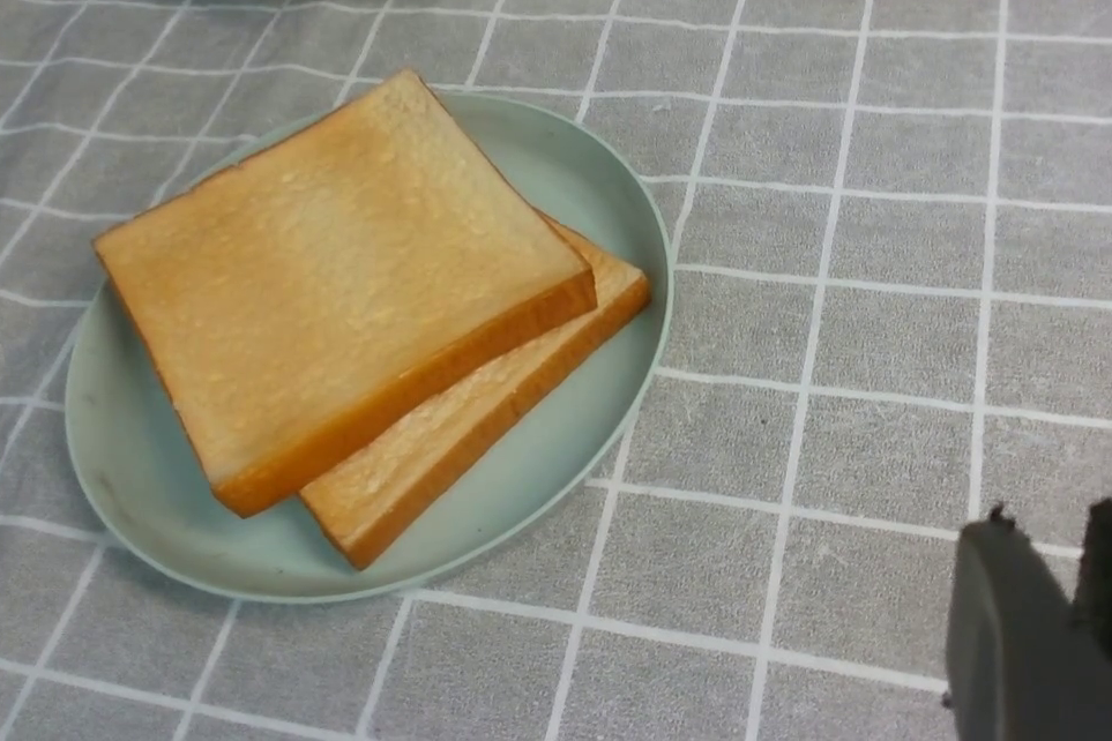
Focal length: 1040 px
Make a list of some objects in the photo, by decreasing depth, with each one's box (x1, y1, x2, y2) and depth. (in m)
1. light green plate: [65, 95, 672, 602]; 0.317 m
2. toasted bread slice: [95, 72, 597, 517]; 0.291 m
3. toasted bread slice: [300, 227, 650, 569]; 0.274 m

